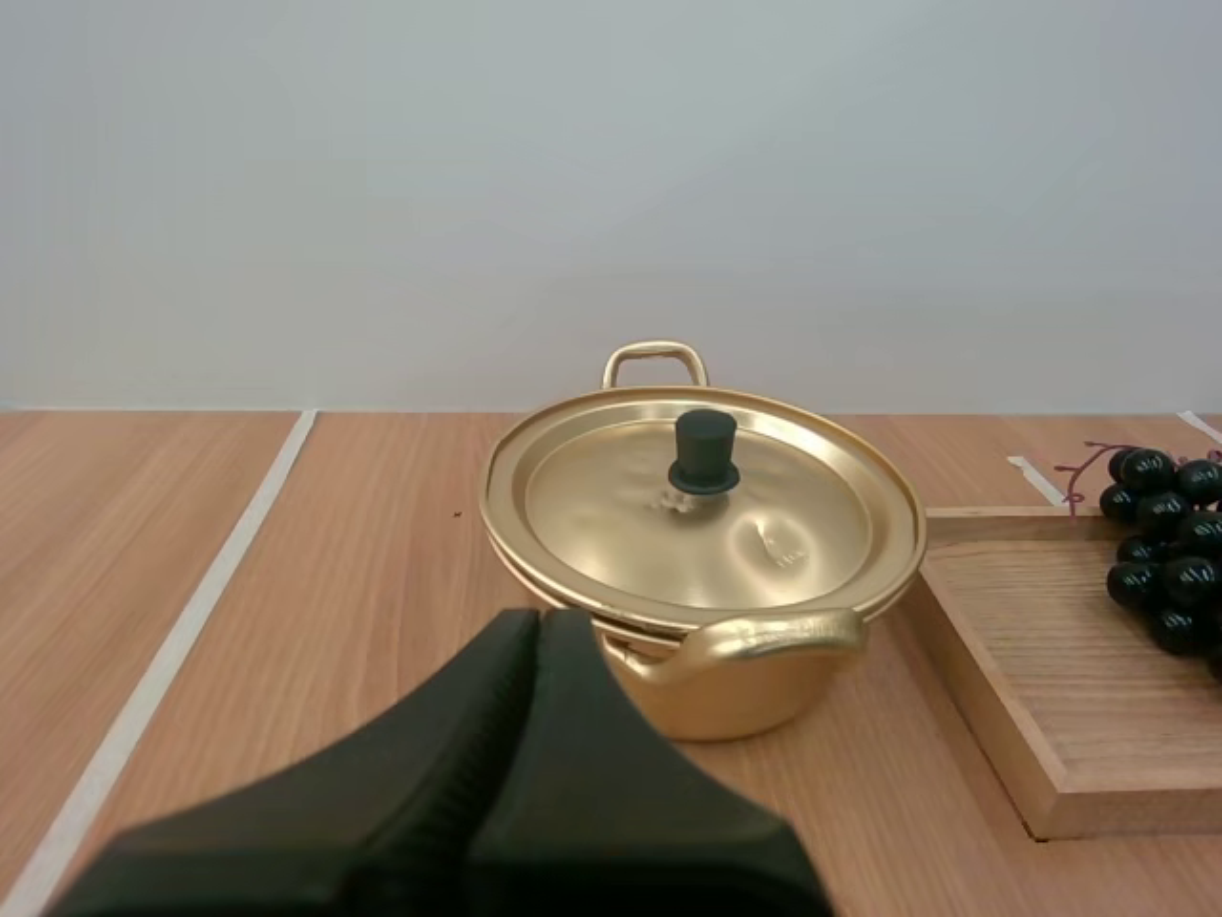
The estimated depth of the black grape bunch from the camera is 30.3 cm.
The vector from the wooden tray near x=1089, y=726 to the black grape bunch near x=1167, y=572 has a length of 7.9 cm.
